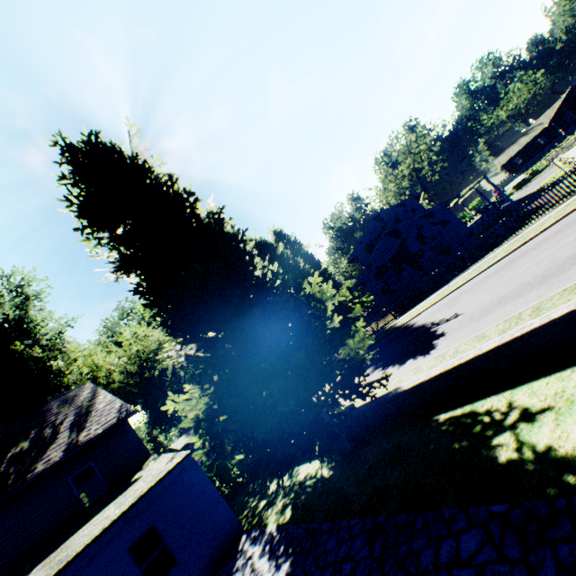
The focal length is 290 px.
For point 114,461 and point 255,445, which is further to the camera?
point 114,461

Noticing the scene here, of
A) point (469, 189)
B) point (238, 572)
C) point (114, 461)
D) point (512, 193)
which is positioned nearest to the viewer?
point (238, 572)

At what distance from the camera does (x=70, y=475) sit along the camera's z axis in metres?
13.0

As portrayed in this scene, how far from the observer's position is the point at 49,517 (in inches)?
469

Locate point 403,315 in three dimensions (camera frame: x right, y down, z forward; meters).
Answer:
(9.42, 2.24, 23.47)

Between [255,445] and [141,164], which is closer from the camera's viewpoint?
[255,445]

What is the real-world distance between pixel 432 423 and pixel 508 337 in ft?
9.37

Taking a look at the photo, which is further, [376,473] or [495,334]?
[495,334]

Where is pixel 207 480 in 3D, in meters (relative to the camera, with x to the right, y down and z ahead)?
(-3.12, 7.44, 11.16)

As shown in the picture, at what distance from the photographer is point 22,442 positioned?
14.6m

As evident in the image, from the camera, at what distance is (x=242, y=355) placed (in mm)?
9000

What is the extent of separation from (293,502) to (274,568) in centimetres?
240

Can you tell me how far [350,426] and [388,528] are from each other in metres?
4.79

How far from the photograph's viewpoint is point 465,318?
40.3ft

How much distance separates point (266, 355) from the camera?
9.54m

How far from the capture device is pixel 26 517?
11.6 metres

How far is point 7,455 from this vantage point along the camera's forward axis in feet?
45.3

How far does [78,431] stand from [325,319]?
1470 centimetres

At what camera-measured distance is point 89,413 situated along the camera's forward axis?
15.9 metres

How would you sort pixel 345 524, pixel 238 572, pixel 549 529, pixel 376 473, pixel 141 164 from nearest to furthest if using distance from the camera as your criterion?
pixel 549 529, pixel 345 524, pixel 376 473, pixel 238 572, pixel 141 164

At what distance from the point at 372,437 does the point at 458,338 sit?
16.6ft

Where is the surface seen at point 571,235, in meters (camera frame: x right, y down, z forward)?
(11.12, -2.06, 11.28)

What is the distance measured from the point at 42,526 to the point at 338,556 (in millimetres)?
13119
